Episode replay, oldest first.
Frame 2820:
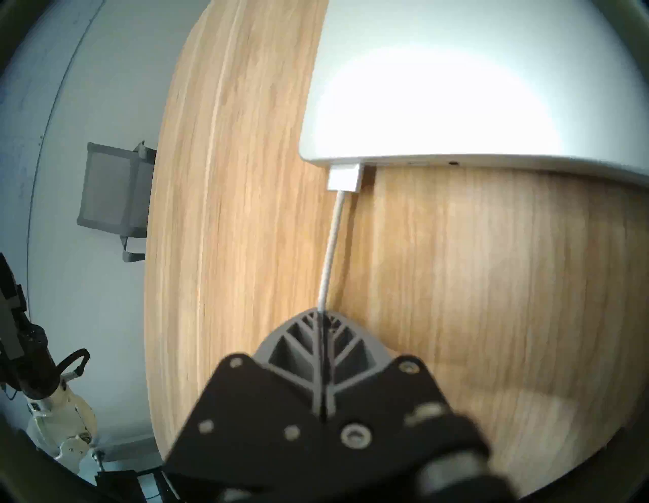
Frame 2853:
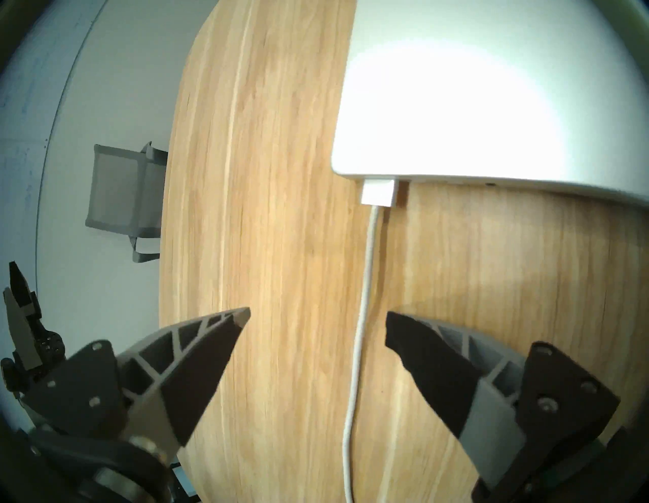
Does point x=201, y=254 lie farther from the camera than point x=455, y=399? Yes.
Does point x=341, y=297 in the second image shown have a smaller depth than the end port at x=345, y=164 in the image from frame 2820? No.
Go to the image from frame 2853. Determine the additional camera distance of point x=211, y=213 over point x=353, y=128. 16.1 cm.
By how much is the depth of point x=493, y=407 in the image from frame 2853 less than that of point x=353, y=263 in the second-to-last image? 6.1 cm.
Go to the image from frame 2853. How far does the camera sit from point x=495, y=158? 7.4 cm.
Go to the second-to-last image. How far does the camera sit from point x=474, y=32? 6.6 cm.
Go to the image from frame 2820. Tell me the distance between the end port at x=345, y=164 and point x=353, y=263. 4.5 cm.
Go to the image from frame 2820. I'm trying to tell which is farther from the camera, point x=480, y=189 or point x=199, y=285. Point x=199, y=285.
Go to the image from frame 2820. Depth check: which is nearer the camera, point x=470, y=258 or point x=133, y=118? Point x=470, y=258.
